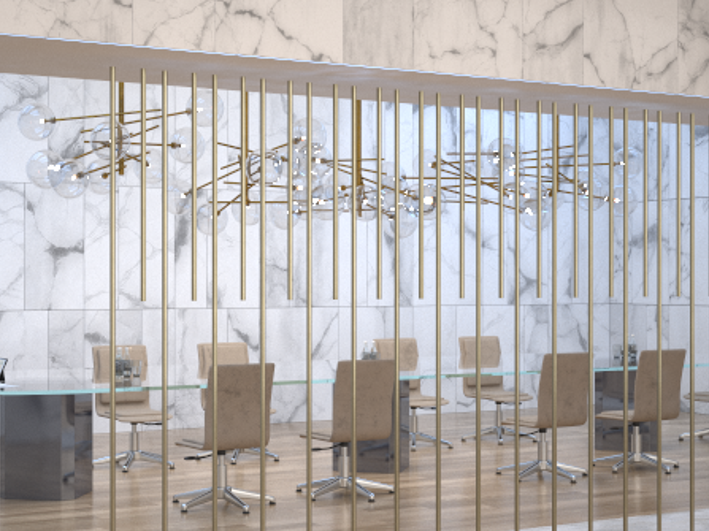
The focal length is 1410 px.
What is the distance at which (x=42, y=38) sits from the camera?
17.9ft

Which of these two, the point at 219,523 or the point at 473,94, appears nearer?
the point at 473,94

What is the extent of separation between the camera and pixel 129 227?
14.2 meters

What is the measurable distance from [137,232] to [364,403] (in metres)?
5.07

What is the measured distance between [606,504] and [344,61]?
4.80 metres

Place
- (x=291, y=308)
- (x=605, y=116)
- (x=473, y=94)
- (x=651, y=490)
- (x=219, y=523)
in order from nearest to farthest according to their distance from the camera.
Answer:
1. (x=473, y=94)
2. (x=605, y=116)
3. (x=219, y=523)
4. (x=651, y=490)
5. (x=291, y=308)

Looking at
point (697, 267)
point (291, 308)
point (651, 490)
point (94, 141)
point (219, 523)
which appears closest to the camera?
point (219, 523)

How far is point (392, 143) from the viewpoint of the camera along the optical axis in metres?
16.0

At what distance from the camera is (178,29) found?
18.7ft

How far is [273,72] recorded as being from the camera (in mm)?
6378

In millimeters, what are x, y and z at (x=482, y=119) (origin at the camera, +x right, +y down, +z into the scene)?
(1503, -1715, 16673)

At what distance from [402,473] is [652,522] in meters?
2.77

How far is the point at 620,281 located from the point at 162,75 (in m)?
12.3

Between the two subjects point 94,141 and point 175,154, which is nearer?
point 94,141

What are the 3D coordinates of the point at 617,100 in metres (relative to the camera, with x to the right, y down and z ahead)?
(1.38, -0.87, 7.49)

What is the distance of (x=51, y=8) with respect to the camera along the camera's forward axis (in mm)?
5421

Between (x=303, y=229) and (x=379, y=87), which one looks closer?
(x=379, y=87)

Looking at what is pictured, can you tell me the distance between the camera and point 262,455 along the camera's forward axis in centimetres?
622

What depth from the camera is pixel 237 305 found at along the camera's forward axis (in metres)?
14.9

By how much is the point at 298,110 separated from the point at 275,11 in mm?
9377

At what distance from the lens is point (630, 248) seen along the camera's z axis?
57.2 ft

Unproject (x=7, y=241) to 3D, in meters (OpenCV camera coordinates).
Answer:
(-3.38, -0.23, 13.51)

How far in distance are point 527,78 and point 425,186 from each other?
4569 mm
